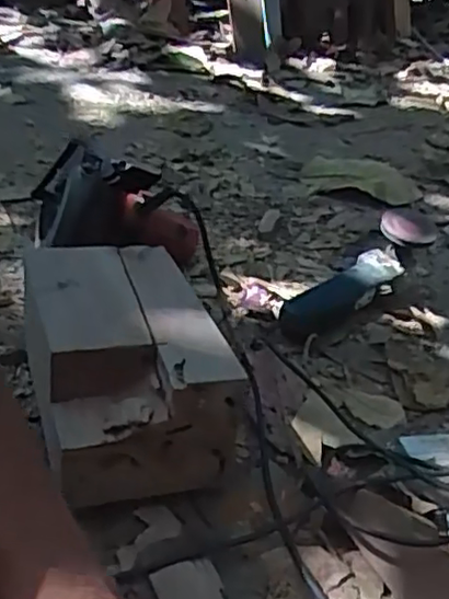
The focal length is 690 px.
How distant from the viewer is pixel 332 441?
0.778 meters

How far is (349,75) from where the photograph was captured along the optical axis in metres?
1.908

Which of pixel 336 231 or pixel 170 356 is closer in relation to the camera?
pixel 170 356

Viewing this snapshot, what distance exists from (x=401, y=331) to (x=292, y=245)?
24.8cm

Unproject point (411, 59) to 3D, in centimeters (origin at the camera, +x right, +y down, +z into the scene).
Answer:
(54.6, -70.0, 204.5)

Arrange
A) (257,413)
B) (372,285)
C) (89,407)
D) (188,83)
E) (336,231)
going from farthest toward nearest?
(188,83), (336,231), (372,285), (257,413), (89,407)

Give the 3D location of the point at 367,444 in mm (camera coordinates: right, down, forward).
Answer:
(161, 163, 769)

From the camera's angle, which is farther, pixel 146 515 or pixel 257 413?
pixel 257 413

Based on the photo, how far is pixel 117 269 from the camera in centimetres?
78.5

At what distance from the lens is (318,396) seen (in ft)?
2.768

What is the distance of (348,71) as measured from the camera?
1.916 metres

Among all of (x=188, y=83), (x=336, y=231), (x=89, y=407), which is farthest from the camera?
(x=188, y=83)

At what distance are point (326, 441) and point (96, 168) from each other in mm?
435

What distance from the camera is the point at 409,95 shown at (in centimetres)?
183.6

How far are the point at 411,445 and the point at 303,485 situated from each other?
0.492 ft

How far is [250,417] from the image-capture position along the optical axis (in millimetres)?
801

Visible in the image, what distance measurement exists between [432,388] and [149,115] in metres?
0.966

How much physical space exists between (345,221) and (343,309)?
0.294 m

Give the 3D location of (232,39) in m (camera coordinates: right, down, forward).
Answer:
(0.022, -0.713, 1.923)

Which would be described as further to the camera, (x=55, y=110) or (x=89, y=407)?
(x=55, y=110)

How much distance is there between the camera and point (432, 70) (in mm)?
1976

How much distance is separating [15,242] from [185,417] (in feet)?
1.690

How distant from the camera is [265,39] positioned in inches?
72.69
